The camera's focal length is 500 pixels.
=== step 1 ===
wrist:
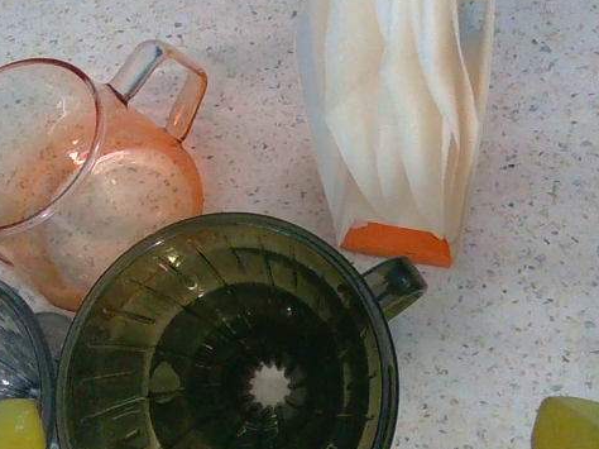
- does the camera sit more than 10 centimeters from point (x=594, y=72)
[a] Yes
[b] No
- [a] Yes
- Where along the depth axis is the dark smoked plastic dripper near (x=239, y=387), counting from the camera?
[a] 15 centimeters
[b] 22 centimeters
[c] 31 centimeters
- [b] 22 centimeters
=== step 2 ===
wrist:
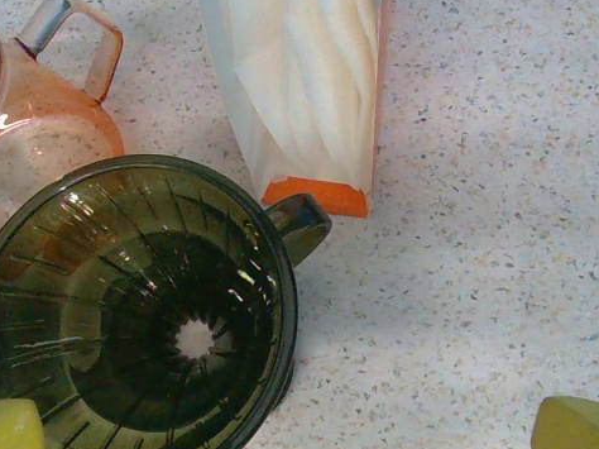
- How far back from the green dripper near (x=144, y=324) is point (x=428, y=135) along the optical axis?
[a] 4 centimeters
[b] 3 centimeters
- [a] 4 centimeters
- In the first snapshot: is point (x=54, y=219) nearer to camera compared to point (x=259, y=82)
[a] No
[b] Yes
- [b] Yes
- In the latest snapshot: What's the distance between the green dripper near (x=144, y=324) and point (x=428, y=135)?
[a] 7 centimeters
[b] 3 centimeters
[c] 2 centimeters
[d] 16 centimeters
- [d] 16 centimeters
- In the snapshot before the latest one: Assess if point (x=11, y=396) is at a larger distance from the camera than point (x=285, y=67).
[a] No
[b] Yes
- [a] No
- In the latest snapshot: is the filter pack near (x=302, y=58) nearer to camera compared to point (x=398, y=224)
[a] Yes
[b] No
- [a] Yes
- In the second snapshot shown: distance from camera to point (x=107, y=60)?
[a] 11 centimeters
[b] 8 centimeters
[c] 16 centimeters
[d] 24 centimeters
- [d] 24 centimeters
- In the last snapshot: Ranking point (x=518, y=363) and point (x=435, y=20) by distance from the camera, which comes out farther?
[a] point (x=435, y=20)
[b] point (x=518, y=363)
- [a] point (x=435, y=20)
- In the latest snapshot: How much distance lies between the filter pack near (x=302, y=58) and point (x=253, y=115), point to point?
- 4 centimeters
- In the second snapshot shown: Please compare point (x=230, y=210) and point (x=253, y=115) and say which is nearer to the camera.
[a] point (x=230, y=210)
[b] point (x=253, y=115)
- [a] point (x=230, y=210)
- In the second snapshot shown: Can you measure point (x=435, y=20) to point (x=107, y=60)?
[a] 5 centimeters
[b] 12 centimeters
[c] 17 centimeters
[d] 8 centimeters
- [c] 17 centimeters
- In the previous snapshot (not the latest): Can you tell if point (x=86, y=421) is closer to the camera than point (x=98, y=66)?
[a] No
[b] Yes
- [b] Yes
